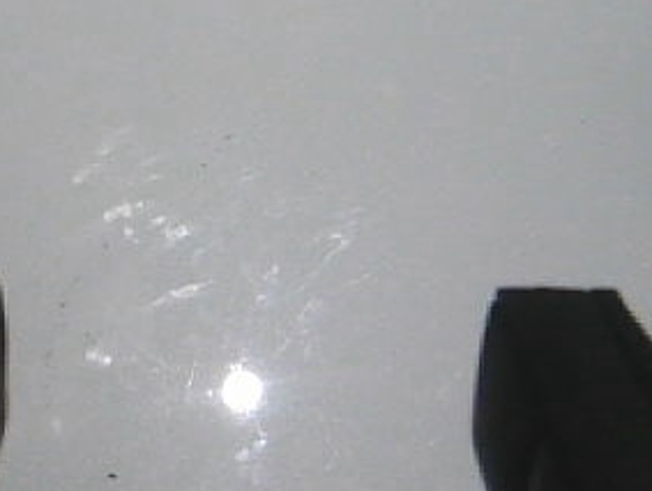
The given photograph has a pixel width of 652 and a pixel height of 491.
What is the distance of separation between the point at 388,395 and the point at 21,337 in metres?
0.132

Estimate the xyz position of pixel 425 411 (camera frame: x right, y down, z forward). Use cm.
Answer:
(3.2, 5.4, 38.6)

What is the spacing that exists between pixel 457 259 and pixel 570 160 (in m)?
0.067

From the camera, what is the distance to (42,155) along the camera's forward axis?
18.17 inches

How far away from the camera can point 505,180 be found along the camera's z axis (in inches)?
17.51

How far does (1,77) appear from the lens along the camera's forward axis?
19.35 inches

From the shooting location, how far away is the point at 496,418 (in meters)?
0.111

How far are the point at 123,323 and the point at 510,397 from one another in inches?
12.47

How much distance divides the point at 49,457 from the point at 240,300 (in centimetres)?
8.5

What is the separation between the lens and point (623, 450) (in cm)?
9.2

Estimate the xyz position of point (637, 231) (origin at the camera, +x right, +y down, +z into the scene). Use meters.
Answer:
(0.114, -0.006, 0.428)

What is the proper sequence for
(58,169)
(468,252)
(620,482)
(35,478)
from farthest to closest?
(58,169) → (468,252) → (35,478) → (620,482)

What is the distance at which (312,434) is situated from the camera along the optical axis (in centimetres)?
38.3

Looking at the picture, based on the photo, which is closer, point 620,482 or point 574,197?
point 620,482

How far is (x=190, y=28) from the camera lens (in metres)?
0.506

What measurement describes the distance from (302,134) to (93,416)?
5.69 inches

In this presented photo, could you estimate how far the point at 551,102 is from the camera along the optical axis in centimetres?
46.9

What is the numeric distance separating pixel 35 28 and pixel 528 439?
451 millimetres

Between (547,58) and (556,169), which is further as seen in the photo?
(547,58)

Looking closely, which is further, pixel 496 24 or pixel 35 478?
pixel 496 24

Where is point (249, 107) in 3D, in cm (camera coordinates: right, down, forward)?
(-3.2, -5.8, 47.4)

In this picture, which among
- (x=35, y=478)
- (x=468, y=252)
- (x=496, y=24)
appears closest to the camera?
(x=35, y=478)

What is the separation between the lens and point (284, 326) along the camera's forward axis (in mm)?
408
